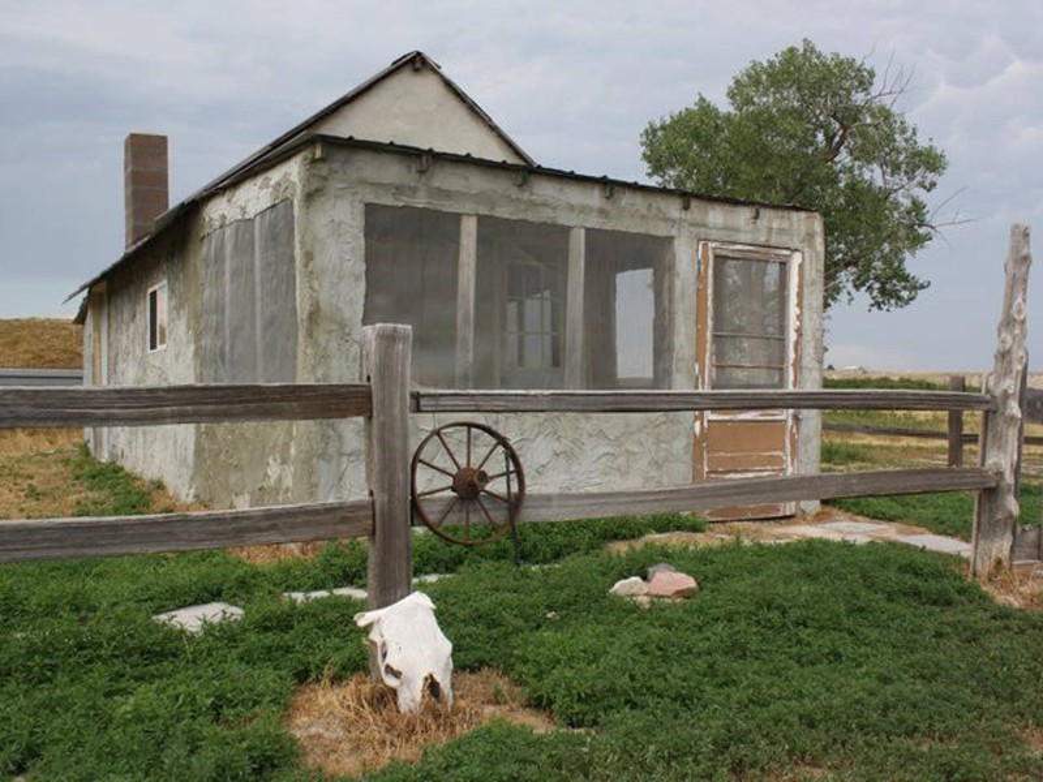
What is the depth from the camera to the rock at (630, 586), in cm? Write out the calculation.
Edges: (608, 591), (647, 587)
Real span across the line of sight ≈ 23.7 cm
Span in pixels = √((647 − 608)² + (591 − 587)²) = 39 px
Focal length ≈ 940 px
Depth = focal length × real span / span in pixels = 940 × 23.7 / 39 = 571.2 cm
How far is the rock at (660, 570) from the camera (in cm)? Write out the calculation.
Edges: (645, 578), (674, 567)
Real span across the line of sight ≈ 19.8 cm
Span in pixels = √((674 − 645)² + (578 − 567)²) = 31 px
Depth = focal length × real span / span in pixels = 940 × 19.8 / 31 = 600.4 cm
